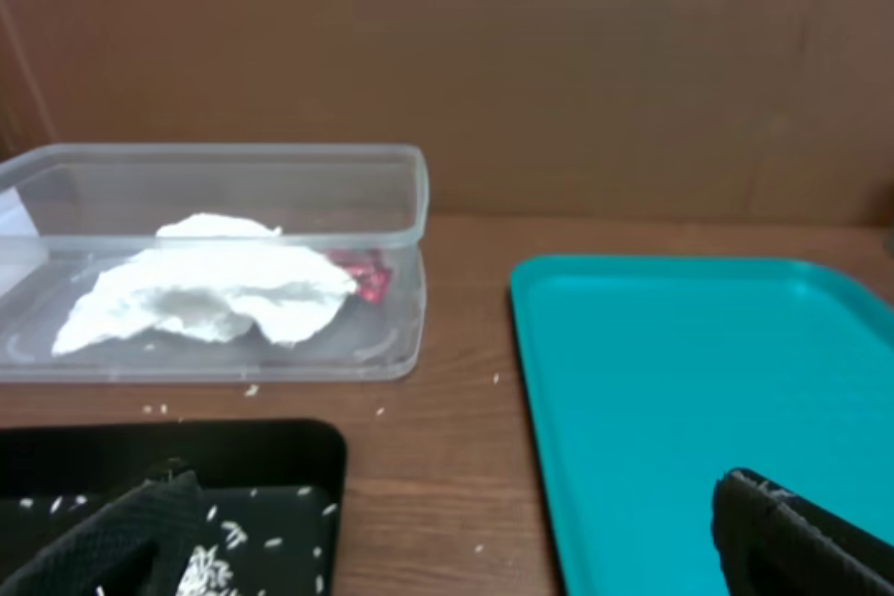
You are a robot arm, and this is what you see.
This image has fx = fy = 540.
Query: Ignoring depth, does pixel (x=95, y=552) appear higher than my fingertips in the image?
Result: No.
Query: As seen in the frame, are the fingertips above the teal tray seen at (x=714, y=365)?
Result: No.
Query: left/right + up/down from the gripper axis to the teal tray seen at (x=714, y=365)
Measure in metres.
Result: Right 0.183 metres, down 0.140 metres.
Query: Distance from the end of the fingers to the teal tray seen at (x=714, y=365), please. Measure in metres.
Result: 0.345 metres.
